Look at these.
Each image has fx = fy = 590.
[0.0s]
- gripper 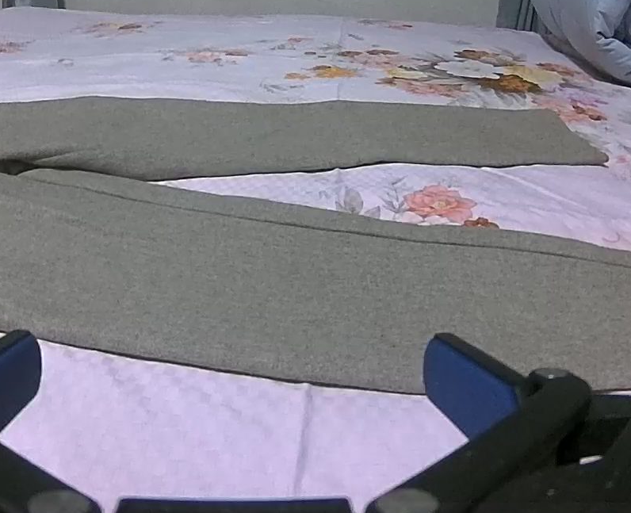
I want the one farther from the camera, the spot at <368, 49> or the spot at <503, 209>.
the spot at <368, 49>

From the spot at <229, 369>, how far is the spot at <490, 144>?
roughly 42.6 cm

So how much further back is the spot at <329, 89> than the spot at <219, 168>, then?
roughly 23.9 cm

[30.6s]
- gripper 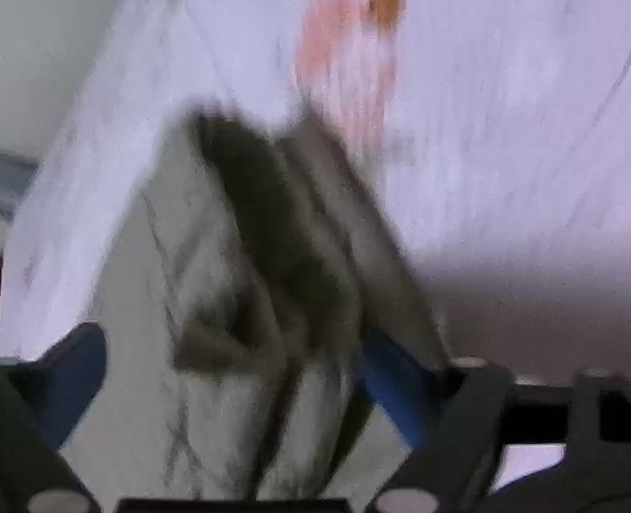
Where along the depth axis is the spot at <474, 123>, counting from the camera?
roughly 18.8 cm

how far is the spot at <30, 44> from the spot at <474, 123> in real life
roughly 185.5 cm

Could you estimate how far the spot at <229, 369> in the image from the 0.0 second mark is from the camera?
roughly 29.1 cm

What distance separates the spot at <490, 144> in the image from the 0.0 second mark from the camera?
roughly 60.4 cm

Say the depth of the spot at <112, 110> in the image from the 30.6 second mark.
roughly 76.8 cm

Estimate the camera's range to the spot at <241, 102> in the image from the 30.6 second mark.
roughly 36.6 cm

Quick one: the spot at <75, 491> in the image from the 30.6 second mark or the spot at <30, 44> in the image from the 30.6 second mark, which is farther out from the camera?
the spot at <30, 44> in the image from the 30.6 second mark

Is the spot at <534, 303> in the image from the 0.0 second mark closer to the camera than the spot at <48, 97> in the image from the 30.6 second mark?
yes

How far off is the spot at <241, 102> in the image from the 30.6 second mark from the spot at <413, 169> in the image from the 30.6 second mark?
roughly 19.0 cm

